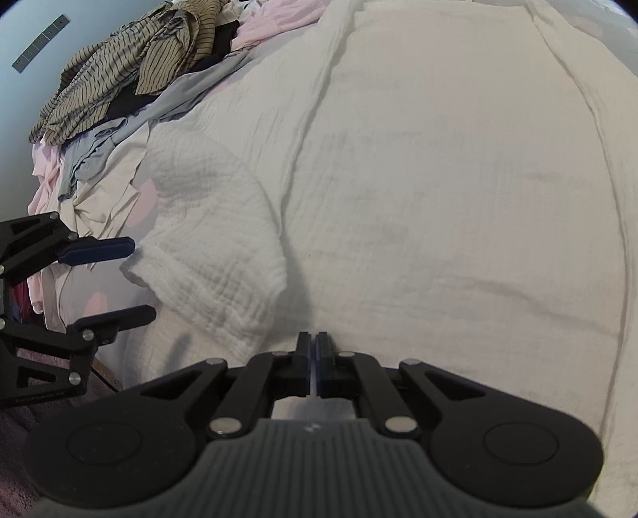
1. How far back from the lens is the point at 255,372?
Around 9 cm
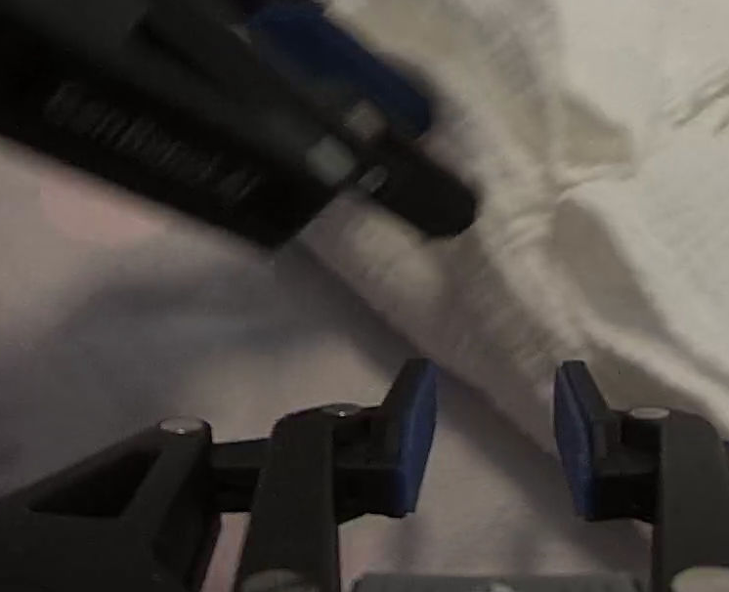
2. How far back from the lens is the point at 176,335?
Around 24 cm
